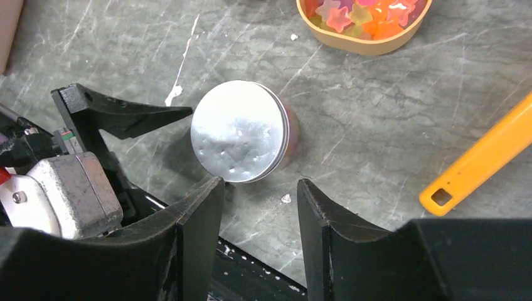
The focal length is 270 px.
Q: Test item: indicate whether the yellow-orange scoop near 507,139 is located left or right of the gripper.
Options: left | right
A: right
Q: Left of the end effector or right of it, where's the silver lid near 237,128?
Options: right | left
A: left
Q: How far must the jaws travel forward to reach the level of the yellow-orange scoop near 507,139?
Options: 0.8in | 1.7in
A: 1.7in
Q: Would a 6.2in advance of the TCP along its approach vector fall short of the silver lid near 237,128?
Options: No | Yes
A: No
